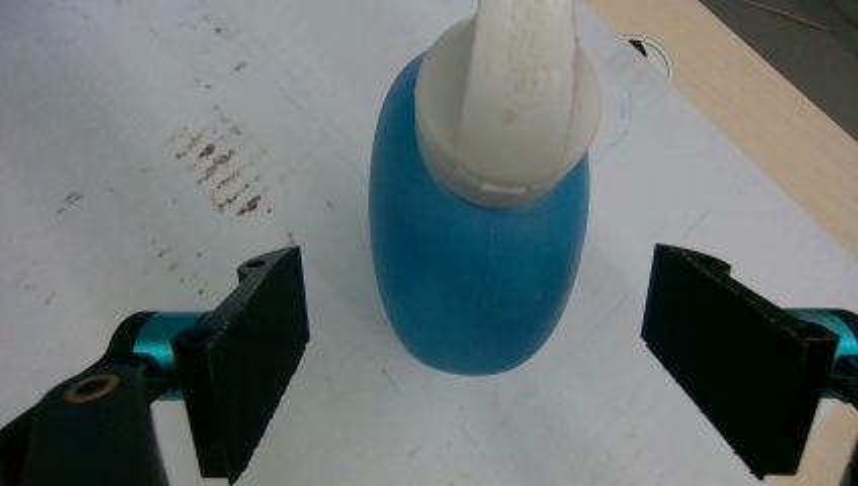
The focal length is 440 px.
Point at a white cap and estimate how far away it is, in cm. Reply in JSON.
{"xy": [508, 84], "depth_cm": 6.6}
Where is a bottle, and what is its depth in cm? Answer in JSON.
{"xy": [490, 116], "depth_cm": 6.7}
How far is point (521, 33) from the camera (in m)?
0.07
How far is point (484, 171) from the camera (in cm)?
7.2
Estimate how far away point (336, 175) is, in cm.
26.9
